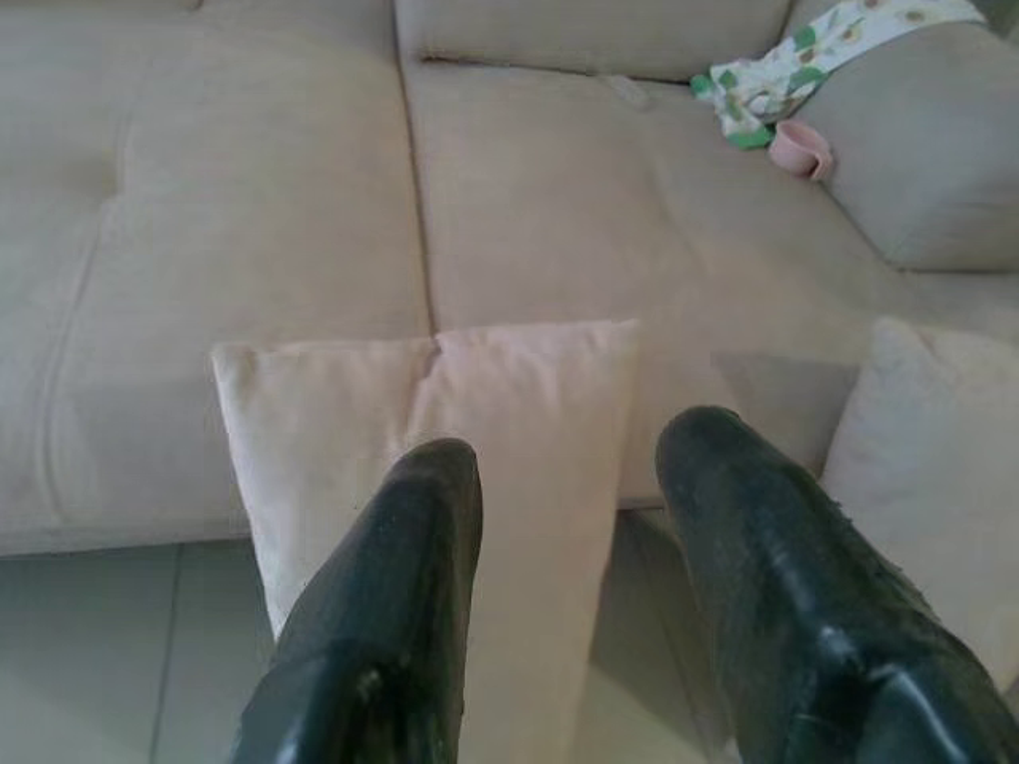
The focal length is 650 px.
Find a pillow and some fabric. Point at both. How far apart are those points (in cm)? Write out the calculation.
Pillow: pixel (320, 414), depth ≈ 40.7 cm
Fabric: pixel (639, 38), depth ≈ 93.5 cm
Offset across the image ≈ 60.4 cm
Depth offset = 93.5 - 40.7 = 52.8 cm
Distance = sqrt(offset across the image^2 + depth offset^2) = sqrt(60.4^2 + 52.8^2) = 80.2 cm
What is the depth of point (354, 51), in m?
0.900
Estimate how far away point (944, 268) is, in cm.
85.7
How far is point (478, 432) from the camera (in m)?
0.433
